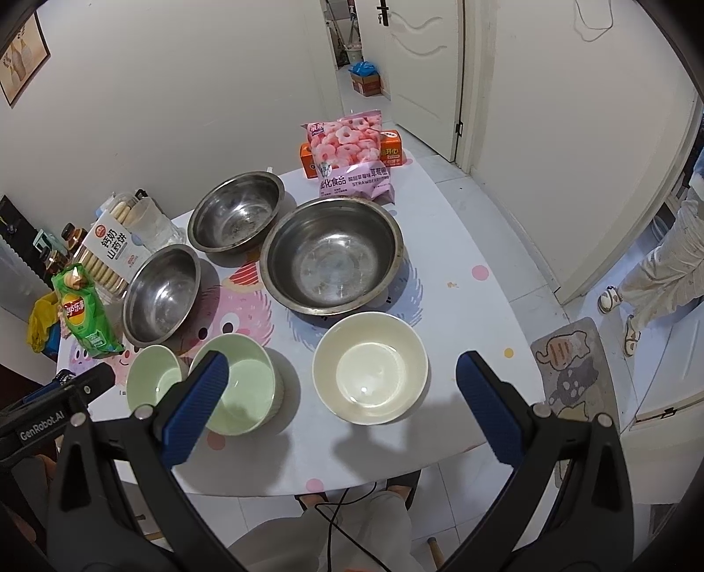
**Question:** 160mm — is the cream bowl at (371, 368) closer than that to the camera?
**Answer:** Nope

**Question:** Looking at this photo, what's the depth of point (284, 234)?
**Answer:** Roughly 376mm

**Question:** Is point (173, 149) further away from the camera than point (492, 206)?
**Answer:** Nope

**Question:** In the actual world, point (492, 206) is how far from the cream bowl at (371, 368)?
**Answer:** Roughly 1323mm

